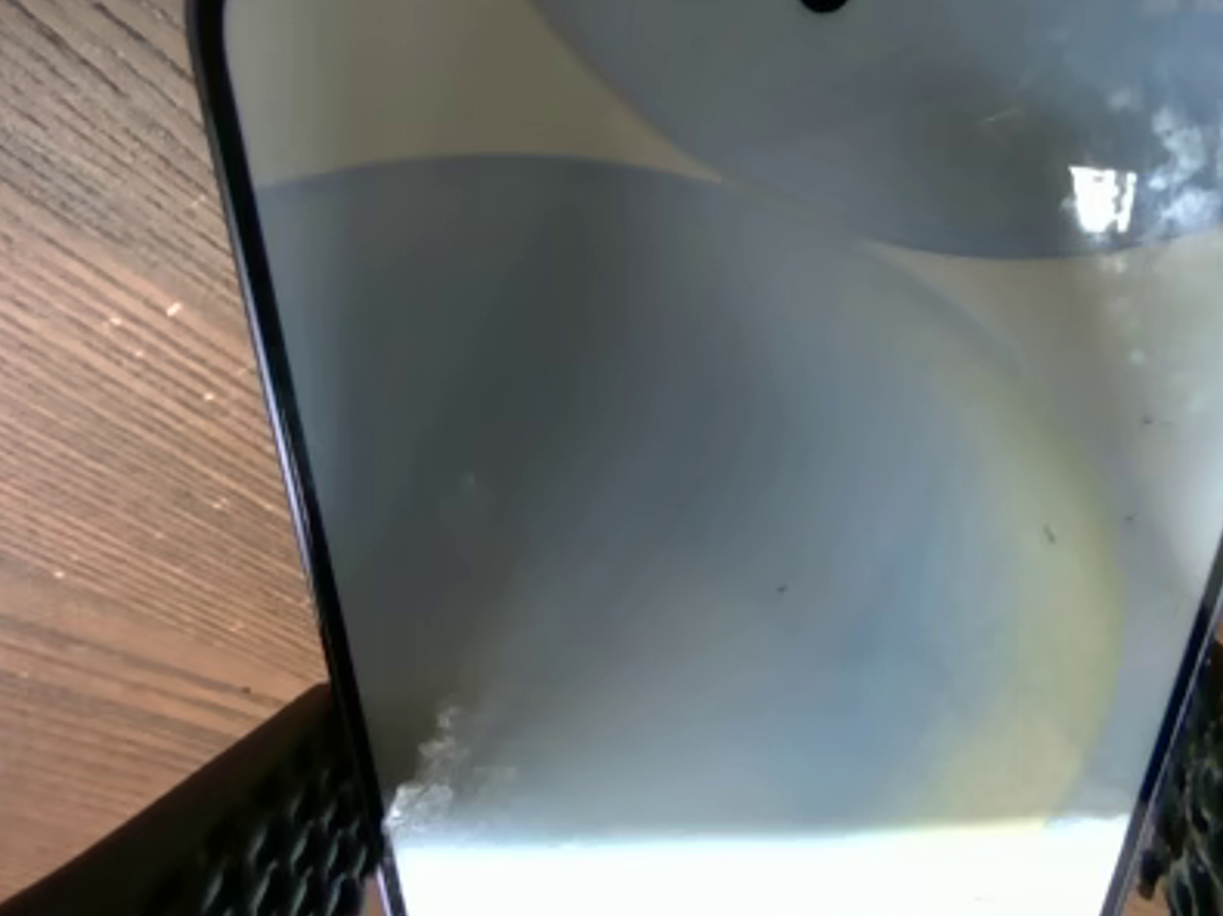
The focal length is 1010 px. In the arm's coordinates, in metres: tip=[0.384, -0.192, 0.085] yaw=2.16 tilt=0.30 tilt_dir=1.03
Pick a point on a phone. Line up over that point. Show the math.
Phone: pixel (794, 196)
Spot straight below the gripper: (713, 741)
Offset right in the image ≈ 0.006 m
Offset up in the image ≈ 0.055 m
Image right, in the arm's axes = (cos(yaw), sin(yaw)) = (cos(2.16), sin(2.16)) = (-0.556, 0.831)
Image up, in the arm's axes = (-sin(yaw), cos(yaw)) = (-0.831, -0.556)
Move = offset right * image right + offset up * image up = 0.006 * (-0.556, 0.831) + 0.055 * (-0.831, -0.556) = (-0.049, -0.026) m
New position = tip + move = (0.384, -0.192) + (-0.049, -0.026) = (0.335, -0.218) m
Length of the move = sqrt((-0.049)^2 + (-0.026)^2) = 0.055 m
Lined up before moving (within 0.02 m)? 0.055 >= 0.02, so no
